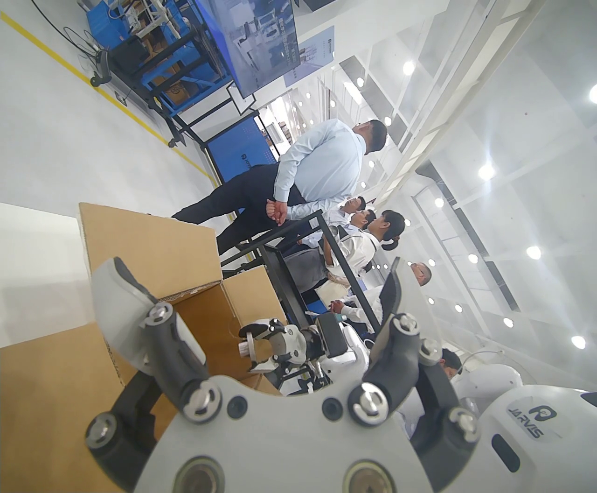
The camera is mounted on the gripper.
Prompt: The point at (507, 342) closer than the point at (226, 105)?
Response: no

Prompt: By how much does the camera's distance to the point at (529, 292) exceed its distance to the point at (333, 241)? [cm]
Response: 300

Prompt: Depth reading at the point at (407, 15)? [cm]
Response: 300

Prompt: The point at (163, 137) closer than 100 centimetres to the lens?
Response: no

Prompt: Camera-to-point at (75, 32) range? [cm]
Response: 156

Prompt: Roughly how far is the point at (163, 137) from the point at (75, 32) in the actual scene? [cm]
Response: 107

